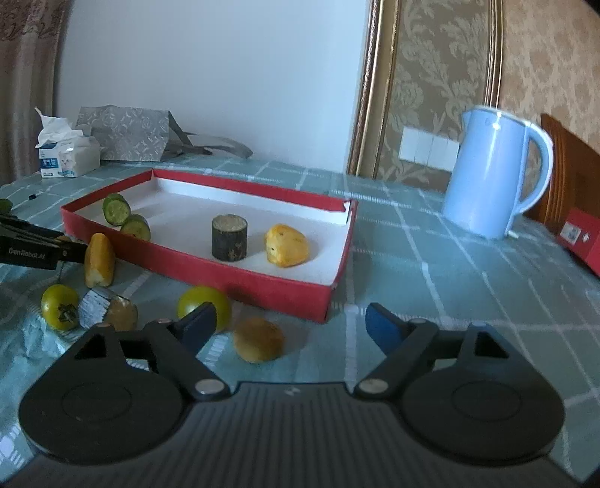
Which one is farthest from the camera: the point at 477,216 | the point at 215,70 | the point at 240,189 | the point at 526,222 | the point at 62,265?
the point at 215,70

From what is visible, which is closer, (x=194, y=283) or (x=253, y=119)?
(x=194, y=283)

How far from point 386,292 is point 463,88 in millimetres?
685

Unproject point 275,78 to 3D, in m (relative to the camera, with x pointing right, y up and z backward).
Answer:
(-0.049, 0.473, -0.725)

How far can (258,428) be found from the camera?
44mm

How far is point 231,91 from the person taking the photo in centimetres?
75.4

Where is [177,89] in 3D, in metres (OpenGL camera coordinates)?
(-0.375, 0.491, -0.764)

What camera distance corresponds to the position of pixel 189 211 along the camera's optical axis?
1.150 feet

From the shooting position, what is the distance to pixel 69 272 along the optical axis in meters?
0.206

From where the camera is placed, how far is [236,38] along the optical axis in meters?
0.678

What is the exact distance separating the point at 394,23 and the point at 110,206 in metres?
0.751

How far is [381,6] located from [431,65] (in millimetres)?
207

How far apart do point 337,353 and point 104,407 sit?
0.532 ft

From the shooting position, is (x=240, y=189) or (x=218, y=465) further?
(x=240, y=189)

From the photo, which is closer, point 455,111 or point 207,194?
point 207,194

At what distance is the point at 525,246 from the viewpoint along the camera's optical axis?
0.412 m

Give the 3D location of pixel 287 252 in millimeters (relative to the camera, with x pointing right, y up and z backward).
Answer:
(-5, -11, -259)

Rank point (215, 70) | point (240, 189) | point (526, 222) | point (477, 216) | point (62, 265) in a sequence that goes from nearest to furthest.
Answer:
point (62, 265)
point (240, 189)
point (477, 216)
point (526, 222)
point (215, 70)

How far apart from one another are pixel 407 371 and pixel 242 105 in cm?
85.5

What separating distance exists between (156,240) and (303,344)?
0.636 feet

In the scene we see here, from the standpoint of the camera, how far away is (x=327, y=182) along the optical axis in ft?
1.844

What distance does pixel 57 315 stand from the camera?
135 millimetres

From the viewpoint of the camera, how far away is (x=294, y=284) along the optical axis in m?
0.188
